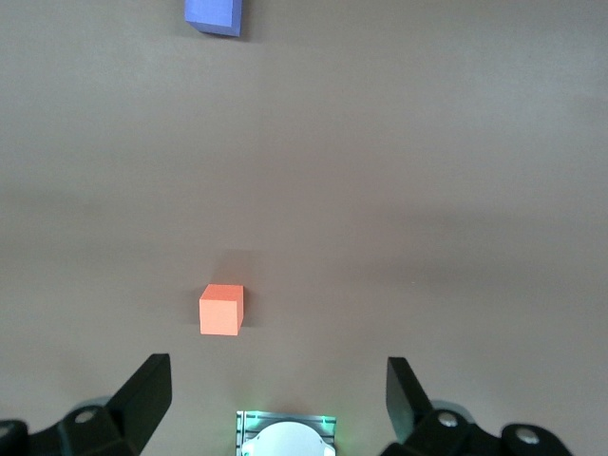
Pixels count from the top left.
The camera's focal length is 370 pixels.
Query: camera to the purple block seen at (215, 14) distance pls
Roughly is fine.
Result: Around 460 millimetres.
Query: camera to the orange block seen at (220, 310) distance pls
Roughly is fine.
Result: Around 588 millimetres.
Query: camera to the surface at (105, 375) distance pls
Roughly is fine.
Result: Around 692 millimetres.
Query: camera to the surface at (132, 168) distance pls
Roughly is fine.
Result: Around 576 millimetres.
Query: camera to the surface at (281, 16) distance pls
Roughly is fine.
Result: Around 514 millimetres.
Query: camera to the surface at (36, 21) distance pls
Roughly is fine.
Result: Around 514 millimetres.
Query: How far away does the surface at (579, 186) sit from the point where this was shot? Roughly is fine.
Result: Looks like 585 millimetres.
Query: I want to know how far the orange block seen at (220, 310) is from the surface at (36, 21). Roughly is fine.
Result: ~493 millimetres
